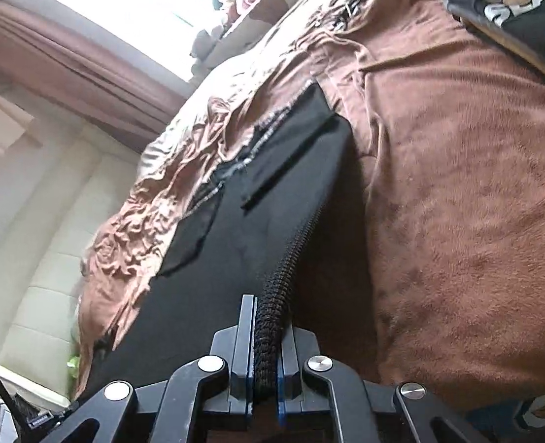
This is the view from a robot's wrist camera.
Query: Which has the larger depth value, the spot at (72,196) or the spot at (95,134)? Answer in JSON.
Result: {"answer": "spot at (95,134)"}
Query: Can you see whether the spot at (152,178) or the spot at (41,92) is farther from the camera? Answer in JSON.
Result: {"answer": "spot at (41,92)"}
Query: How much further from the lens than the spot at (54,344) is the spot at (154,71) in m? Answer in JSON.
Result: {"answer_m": 0.61}
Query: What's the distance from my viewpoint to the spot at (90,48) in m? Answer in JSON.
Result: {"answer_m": 1.33}
